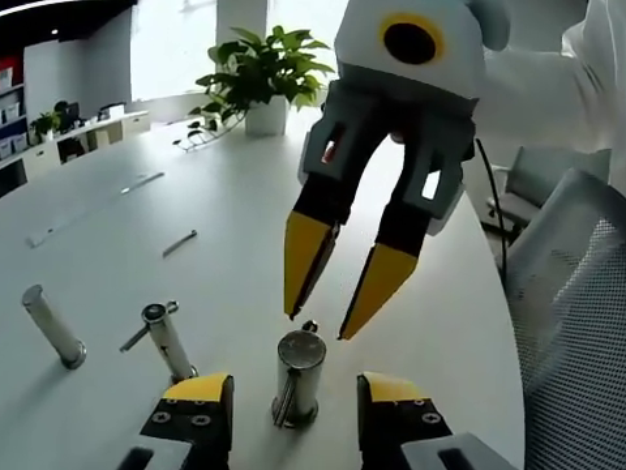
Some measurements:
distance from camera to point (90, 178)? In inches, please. ~18.8 in
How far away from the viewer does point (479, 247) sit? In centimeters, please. ~32.0 cm
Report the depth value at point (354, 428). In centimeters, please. ~12.9 cm
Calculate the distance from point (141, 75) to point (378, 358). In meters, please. ~4.324 m
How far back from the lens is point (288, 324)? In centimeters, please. ~19.5 cm
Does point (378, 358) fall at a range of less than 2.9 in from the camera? no
